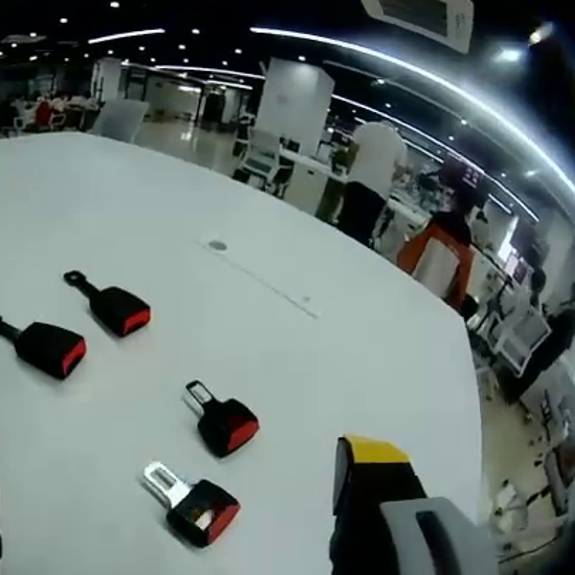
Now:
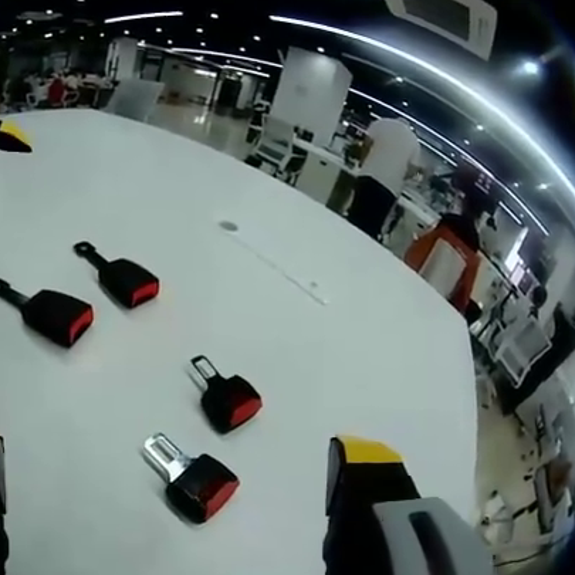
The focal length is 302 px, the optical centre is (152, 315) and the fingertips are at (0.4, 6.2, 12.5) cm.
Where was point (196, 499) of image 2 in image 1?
[197, 524]
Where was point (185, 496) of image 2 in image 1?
[185, 521]
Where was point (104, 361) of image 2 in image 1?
[97, 391]
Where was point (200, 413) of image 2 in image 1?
[198, 439]
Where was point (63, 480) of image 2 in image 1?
[62, 511]
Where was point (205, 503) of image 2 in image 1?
[206, 528]
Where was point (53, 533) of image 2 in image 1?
[53, 559]
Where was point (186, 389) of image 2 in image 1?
[182, 415]
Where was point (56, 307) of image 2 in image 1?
[48, 339]
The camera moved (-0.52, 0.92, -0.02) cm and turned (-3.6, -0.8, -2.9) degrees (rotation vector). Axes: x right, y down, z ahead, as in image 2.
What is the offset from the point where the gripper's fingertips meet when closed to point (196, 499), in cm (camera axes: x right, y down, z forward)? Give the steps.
In image 1: (197, 524)
Lens distortion: too large to triangulate
Depth ≈ 20.5 cm
Right of the camera ≈ 3.5 cm
Down from the camera ≈ 14.5 cm
From the fingertips = (right, down, depth) - fingertips = (3.5, 14.5, 20.5) - (0.4, 6.2, 12.5) = (3.1, 8.3, 8.0) cm
Between the fingers? no
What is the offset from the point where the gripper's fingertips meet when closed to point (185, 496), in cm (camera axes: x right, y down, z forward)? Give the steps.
In image 1: (185, 521)
Lens distortion: too large to triangulate
Depth ≈ 20.9 cm
Right of the camera ≈ 2.6 cm
Down from the camera ≈ 14.4 cm
From the fingertips = (right, down, depth) - fingertips = (2.6, 14.4, 20.9) - (0.4, 6.2, 12.5) = (2.2, 8.2, 8.4) cm
Between the fingers? no
